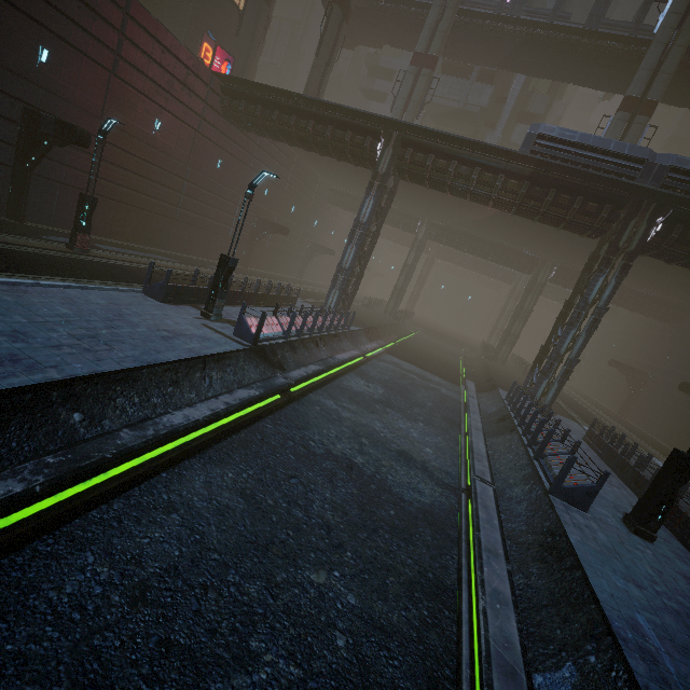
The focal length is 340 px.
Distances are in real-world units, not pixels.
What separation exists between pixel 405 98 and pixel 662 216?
21.7m

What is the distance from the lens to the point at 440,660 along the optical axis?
5.12 meters

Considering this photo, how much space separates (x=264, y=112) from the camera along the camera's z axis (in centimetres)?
2259

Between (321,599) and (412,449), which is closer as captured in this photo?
(321,599)

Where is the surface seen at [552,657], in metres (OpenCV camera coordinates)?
(3.34, 5.02, 5.55)

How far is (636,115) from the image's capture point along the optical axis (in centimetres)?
2486

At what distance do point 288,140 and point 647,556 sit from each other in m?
27.2

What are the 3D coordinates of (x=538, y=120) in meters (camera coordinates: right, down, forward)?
(23.79, -27.63, 42.41)

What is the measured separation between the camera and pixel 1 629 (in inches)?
144

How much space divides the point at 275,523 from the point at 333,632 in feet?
6.62

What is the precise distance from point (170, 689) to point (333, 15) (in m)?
36.0

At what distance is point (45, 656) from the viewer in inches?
141

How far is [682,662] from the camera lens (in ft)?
17.7

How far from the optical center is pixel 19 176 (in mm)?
15695

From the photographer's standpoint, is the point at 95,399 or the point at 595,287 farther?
the point at 595,287

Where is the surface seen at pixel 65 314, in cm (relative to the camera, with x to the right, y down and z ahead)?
(-714, -78, 880)

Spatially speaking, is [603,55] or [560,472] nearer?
[560,472]

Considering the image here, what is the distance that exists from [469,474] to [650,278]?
3056cm

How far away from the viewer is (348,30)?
117ft

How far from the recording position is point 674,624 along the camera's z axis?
6.20 meters

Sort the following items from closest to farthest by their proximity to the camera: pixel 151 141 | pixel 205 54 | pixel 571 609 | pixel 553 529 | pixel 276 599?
pixel 276 599
pixel 571 609
pixel 553 529
pixel 151 141
pixel 205 54

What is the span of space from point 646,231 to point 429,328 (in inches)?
1257

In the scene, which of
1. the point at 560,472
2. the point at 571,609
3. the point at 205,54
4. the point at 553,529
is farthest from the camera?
the point at 205,54
